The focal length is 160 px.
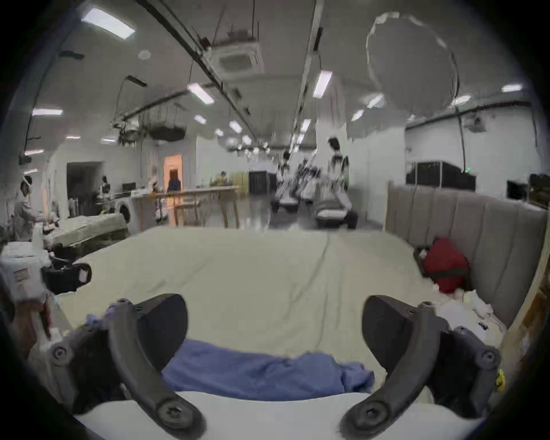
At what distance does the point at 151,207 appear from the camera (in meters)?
2.43

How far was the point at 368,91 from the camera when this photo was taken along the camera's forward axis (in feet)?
15.91

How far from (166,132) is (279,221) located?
613.7 cm

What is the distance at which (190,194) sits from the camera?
75.54 inches

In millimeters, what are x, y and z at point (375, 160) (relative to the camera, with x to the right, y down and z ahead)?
(1938, -1147, 2608)

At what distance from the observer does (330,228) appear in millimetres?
2481

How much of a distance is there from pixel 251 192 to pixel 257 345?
8.47m

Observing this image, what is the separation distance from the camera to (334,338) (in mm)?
298

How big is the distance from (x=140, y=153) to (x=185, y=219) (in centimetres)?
545.3

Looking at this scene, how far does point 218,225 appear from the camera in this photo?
10.651ft

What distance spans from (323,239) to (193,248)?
0.77 m

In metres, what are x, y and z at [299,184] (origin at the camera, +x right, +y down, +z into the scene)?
(0.798, -1.172, 5.141)

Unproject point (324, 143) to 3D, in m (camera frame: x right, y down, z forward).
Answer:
(1.825, -2.810, 5.399)

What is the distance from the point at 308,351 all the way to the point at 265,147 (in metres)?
8.95

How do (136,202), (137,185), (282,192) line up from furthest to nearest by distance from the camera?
1. (137,185)
2. (282,192)
3. (136,202)

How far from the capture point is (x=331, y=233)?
3.516 ft

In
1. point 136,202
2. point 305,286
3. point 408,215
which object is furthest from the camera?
point 136,202

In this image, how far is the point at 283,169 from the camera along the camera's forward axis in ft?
12.41

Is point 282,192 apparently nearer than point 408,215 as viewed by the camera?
No

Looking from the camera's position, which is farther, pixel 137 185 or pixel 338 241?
pixel 137 185

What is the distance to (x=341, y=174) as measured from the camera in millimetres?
2344

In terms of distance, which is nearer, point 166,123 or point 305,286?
point 305,286

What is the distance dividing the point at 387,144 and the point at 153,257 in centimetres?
338.4
